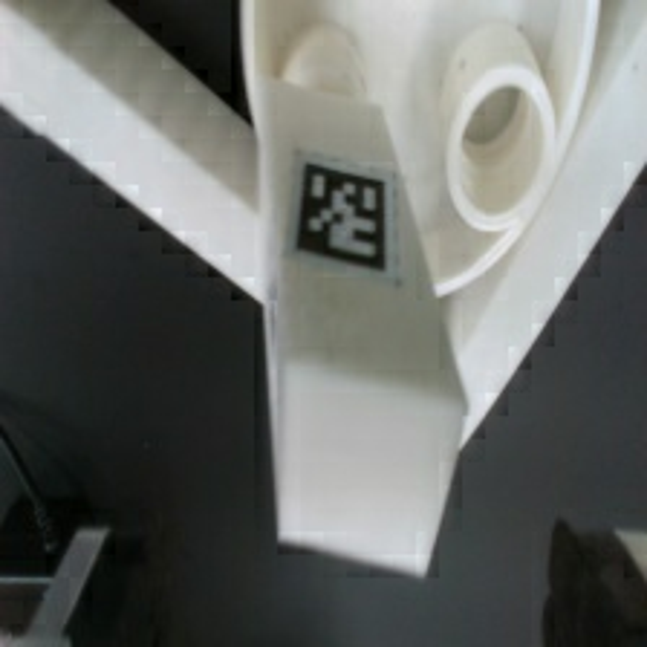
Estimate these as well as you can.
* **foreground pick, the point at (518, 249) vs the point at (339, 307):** The point at (339, 307).
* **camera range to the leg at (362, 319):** 9cm.
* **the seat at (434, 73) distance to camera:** 16cm.
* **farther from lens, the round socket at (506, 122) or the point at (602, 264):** The point at (602, 264).
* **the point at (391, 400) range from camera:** 9cm.
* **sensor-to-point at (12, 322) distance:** 23cm.
